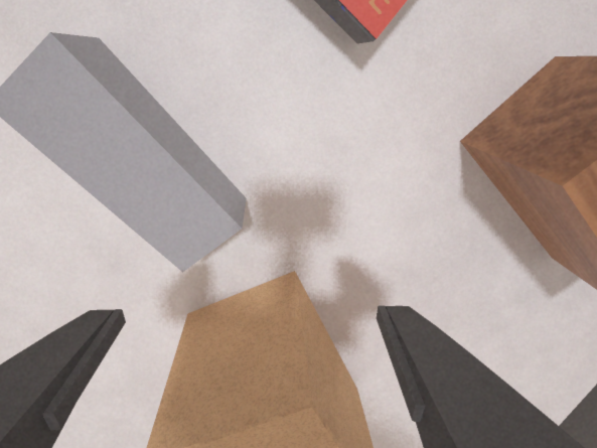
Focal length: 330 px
<question>What's the camera's distance to the block at (120, 146)? No need to be exact.</question>
<answer>123 millimeters.</answer>
<question>Please determine whether the spot at (312, 291) is closer to the camera than the box at (259, 385). True or false?</question>
<answer>False.</answer>
<question>How much more depth does the spot at (320, 354) have than the spot at (60, 29)? No need to be exact.</question>
<answer>39 millimeters.</answer>
<question>How far off is the spot at (267, 317) from whoever took this picture? No need to be exact.</question>
<answer>172 millimeters.</answer>
<question>Which object, the spot at (481, 123) or the spot at (14, 48), has more distance to the camera?</question>
<answer>The spot at (481, 123).</answer>
<question>Please tell me the depth of the spot at (488, 56) as seen from the camera. No need to be exact.</question>
<answer>152 millimeters.</answer>
<question>How far is the spot at (60, 29) located from the block at (120, 146)? No need to be exact.</question>
<answer>60 millimeters.</answer>
